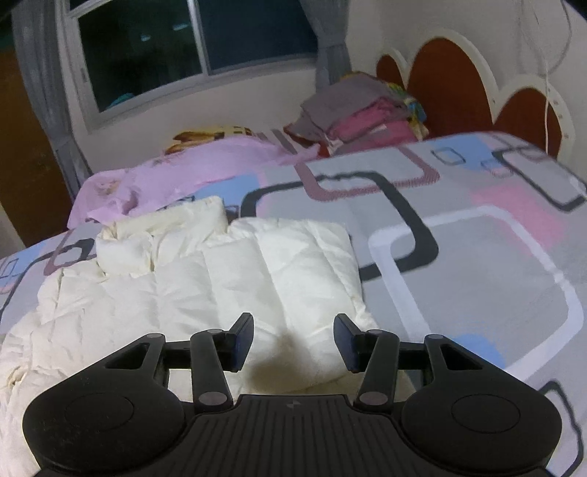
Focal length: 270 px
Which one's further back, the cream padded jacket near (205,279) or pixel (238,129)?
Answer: Pixel (238,129)
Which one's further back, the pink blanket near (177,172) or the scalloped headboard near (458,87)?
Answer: The scalloped headboard
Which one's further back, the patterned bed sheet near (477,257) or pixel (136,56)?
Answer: Pixel (136,56)
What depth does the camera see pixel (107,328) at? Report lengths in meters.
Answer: 0.248 m
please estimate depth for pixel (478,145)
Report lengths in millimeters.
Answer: 523 mm
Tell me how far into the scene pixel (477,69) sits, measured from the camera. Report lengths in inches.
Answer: 29.8 in
